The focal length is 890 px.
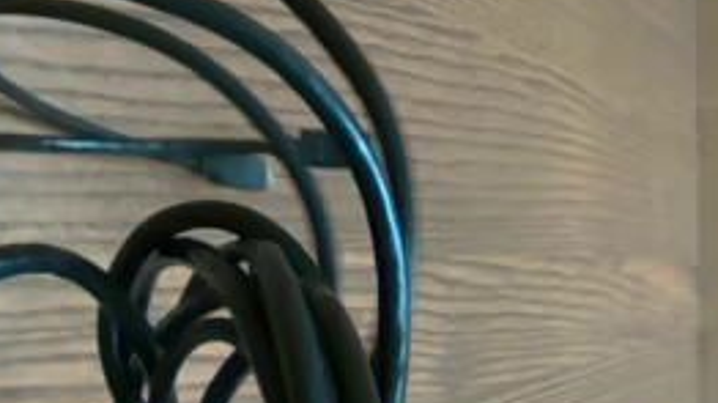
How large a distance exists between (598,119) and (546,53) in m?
0.099

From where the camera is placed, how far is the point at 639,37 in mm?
736

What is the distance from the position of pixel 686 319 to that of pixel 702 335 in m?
0.057

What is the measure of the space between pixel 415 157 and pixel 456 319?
8.8 centimetres

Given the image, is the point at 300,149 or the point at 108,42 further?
the point at 300,149

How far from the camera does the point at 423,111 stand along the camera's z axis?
438 mm

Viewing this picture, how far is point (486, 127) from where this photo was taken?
0.494 metres

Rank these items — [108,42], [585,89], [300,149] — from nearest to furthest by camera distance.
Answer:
[108,42] < [300,149] < [585,89]

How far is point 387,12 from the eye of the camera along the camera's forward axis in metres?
0.414

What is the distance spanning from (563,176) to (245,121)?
31.3 cm

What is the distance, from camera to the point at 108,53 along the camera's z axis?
277mm

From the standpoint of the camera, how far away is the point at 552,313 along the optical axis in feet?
1.852

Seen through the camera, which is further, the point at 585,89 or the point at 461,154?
the point at 585,89

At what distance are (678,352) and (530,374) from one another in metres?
0.337

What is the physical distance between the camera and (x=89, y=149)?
0.268m

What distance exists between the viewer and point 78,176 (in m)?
0.264

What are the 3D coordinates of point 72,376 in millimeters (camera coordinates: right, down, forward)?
(-84, 51, 258)

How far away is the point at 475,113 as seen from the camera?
482 mm

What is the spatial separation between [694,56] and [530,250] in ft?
1.496

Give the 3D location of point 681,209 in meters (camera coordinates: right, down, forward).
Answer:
(0.301, 0.008, 0.831)

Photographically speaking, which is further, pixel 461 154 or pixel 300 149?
pixel 461 154

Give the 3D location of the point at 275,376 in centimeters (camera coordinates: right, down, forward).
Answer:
(-0.9, 1.9, 9.7)

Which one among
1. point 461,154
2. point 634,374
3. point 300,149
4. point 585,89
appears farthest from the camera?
point 634,374
